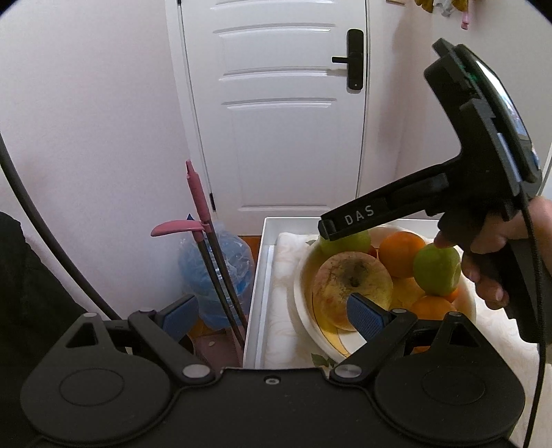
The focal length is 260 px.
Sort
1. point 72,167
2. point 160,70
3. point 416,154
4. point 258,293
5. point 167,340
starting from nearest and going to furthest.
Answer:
point 167,340 < point 258,293 < point 72,167 < point 160,70 < point 416,154

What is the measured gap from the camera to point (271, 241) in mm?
314

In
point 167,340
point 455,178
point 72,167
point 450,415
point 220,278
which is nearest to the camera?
point 450,415

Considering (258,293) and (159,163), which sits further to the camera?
(159,163)

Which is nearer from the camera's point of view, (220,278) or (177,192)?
(220,278)

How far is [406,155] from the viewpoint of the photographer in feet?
3.307

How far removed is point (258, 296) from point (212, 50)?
105.2cm

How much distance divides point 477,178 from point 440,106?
32.86 inches

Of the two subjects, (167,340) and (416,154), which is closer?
(167,340)

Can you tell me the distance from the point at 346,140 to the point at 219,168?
618mm

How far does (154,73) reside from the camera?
2.392ft

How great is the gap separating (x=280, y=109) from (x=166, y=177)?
0.553 m

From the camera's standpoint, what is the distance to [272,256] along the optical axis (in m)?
0.302

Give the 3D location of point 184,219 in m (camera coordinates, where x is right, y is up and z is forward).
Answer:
(-0.404, 0.092, 1.129)

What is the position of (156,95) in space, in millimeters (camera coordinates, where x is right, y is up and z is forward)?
(-435, 539, 782)

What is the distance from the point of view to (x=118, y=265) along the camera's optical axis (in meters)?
0.650

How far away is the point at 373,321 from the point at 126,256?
76.4cm

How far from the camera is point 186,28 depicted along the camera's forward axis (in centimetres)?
75.3

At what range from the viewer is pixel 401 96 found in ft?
2.930

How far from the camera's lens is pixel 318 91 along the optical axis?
36.82 inches

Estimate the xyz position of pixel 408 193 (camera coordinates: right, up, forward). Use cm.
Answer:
(7.2, 2.4, 12.2)

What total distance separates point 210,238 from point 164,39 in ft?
2.974

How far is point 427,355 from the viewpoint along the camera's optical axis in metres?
0.061
